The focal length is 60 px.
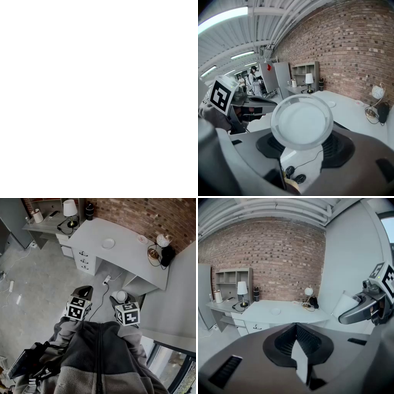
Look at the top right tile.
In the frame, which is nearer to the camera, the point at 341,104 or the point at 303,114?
the point at 303,114

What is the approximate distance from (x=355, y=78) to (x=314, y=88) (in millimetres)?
831

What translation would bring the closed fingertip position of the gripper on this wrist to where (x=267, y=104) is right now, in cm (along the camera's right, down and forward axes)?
(-9.3, -3.4, 6.2)

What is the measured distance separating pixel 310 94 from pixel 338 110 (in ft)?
2.00

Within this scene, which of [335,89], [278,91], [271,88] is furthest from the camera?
[278,91]

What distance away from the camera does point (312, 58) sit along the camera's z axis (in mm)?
1065

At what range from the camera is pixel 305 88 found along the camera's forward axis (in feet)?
4.39

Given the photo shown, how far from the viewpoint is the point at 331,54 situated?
2.329 feet

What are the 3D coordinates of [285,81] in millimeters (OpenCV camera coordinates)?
(-377, -585, 2009)

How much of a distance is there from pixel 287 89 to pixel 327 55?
1214 mm

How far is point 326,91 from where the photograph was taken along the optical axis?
103.8 centimetres

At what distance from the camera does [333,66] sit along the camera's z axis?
775 millimetres

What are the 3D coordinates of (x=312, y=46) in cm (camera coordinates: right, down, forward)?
(31.3, -105.3, 91.4)

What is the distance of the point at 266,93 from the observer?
2963mm

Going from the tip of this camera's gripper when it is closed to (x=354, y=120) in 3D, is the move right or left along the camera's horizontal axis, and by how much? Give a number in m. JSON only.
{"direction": "right", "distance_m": 0.583}

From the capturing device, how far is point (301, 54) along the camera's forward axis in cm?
127.4

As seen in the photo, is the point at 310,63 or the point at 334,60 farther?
the point at 310,63

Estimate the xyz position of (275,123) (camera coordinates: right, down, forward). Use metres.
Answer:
(-0.025, 0.030, 0.065)

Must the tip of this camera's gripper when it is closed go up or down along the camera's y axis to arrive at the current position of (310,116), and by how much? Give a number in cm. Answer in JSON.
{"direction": "up", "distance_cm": 3.2}

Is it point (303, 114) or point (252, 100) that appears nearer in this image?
point (303, 114)

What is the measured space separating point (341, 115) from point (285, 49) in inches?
97.59

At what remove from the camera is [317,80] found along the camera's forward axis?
1100 millimetres

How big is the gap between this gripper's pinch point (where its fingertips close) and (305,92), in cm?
111.7

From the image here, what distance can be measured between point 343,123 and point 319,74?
0.99 meters

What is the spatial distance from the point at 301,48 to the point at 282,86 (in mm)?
1305

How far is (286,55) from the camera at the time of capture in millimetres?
1888

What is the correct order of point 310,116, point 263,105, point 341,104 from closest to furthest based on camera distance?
point 310,116 → point 263,105 → point 341,104
